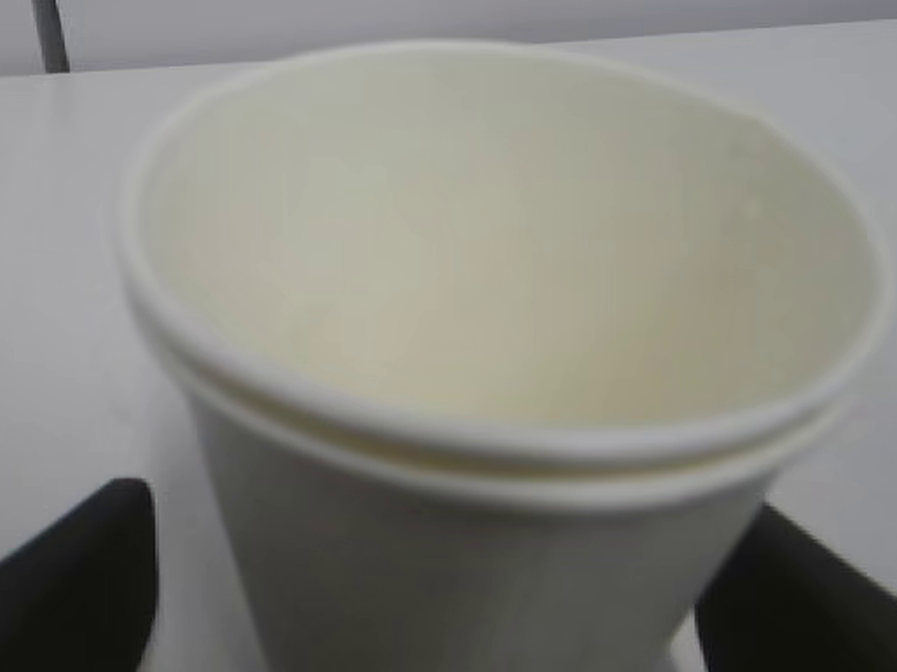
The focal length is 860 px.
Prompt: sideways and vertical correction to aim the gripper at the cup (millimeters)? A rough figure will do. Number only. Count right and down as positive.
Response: 10, -26

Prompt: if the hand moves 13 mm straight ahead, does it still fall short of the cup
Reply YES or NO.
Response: YES

